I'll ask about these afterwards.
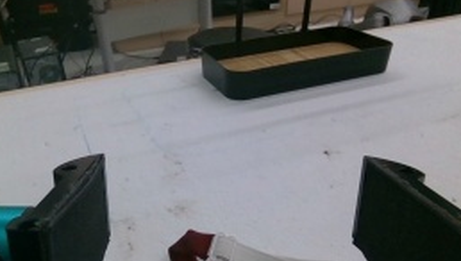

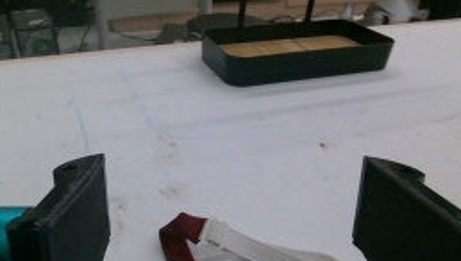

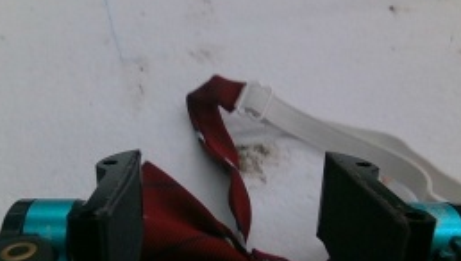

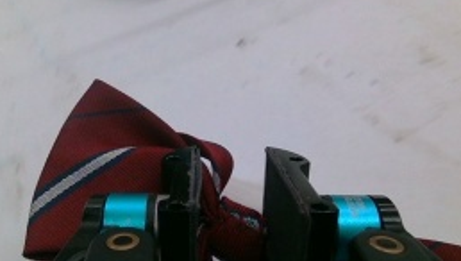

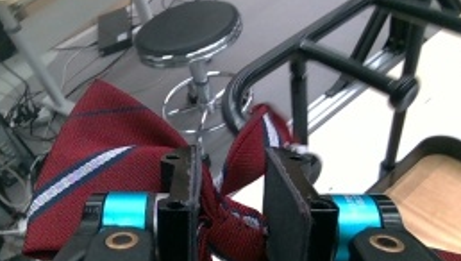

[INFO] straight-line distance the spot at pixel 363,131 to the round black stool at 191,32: 777 mm.
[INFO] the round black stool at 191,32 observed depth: 1093 mm.
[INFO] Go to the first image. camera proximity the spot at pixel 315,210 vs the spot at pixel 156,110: The spot at pixel 315,210.
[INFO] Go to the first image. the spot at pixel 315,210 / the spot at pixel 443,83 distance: 265 mm.
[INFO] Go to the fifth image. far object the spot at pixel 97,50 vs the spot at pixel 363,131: The spot at pixel 97,50.
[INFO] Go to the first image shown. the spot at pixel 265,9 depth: 2937 mm.
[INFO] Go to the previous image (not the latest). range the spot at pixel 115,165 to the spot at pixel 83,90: 149 mm.
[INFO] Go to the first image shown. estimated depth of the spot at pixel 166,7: 1979 mm.
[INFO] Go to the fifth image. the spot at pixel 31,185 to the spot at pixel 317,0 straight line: 1540 mm.
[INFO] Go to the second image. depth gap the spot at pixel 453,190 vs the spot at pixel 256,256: 69 mm.
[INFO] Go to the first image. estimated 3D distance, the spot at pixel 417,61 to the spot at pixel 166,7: 1675 mm.
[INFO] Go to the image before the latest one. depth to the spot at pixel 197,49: 270 mm.
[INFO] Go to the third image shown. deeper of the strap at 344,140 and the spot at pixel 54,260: The strap at 344,140.
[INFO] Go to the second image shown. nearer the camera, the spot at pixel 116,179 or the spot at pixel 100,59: The spot at pixel 116,179.
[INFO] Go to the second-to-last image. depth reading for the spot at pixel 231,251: 103 mm.
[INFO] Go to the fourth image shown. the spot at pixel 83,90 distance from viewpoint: 243 mm.
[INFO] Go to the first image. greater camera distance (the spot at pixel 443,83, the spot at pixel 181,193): The spot at pixel 443,83.
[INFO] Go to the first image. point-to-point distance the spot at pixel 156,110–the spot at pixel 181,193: 135 mm.
